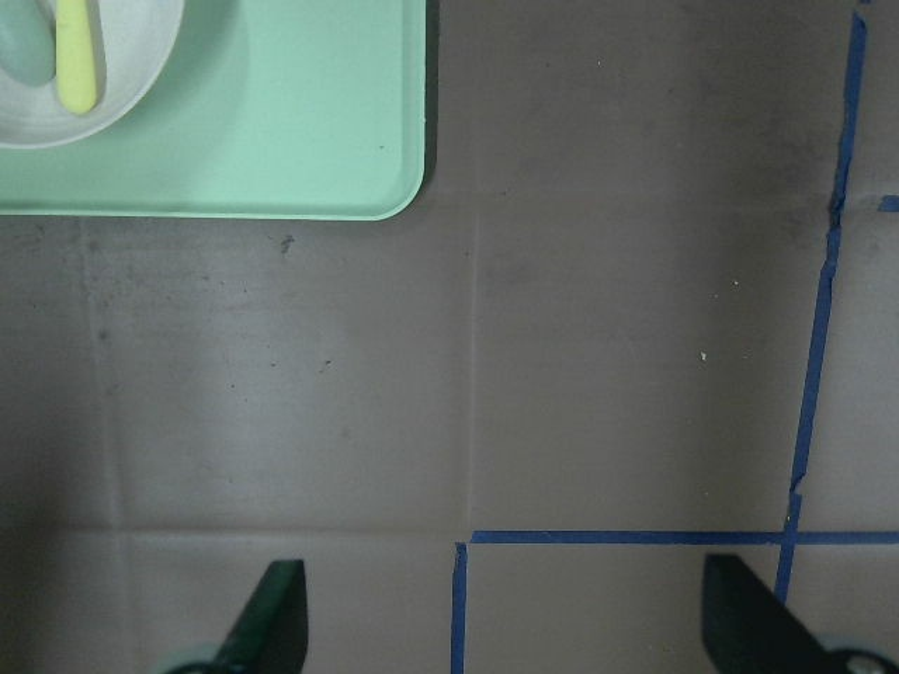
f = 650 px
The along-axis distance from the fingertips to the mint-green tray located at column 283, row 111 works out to 10.0 inches.
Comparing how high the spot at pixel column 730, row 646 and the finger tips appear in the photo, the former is lower.
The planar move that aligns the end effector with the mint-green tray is 4.6 inches to the left and 6.7 inches up.
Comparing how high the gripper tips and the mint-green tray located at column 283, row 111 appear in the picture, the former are lower.
